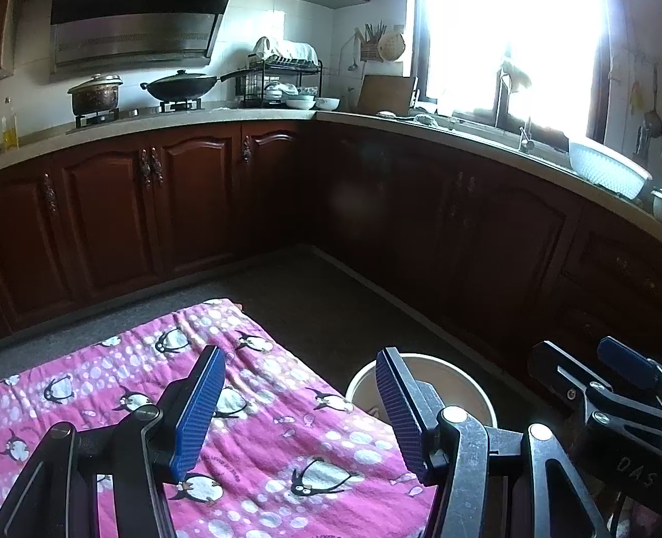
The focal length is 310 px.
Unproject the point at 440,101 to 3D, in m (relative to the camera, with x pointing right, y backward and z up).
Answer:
(0.642, -1.532, 0.946)

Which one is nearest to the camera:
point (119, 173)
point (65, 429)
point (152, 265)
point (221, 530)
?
point (65, 429)

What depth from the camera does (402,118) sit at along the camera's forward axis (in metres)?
1.365

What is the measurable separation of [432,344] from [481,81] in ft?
4.463

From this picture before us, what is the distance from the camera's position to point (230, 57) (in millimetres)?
1462

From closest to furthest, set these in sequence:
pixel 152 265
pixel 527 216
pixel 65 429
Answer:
pixel 65 429 → pixel 527 216 → pixel 152 265

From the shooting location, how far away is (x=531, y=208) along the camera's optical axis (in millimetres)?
845

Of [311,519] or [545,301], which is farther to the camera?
[545,301]

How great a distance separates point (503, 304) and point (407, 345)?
0.423m

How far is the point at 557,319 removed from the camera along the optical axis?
2.804 ft

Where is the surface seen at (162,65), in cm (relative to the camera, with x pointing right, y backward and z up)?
(-85.3, -123.0, 109.7)

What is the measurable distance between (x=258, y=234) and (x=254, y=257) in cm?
12.5

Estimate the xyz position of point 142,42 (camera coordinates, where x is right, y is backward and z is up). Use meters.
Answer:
(-0.905, -1.058, 1.169)

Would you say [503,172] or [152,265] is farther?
[152,265]

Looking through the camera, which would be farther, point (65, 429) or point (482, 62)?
point (482, 62)

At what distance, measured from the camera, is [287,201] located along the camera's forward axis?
157.1 centimetres

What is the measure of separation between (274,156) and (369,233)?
0.570 m

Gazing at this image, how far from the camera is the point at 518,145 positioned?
3.998 feet

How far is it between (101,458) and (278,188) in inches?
59.93

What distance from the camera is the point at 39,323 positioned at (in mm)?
880

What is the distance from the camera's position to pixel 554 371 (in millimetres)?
117

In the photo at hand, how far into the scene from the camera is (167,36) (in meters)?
1.123

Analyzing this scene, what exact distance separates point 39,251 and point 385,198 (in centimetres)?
142.7
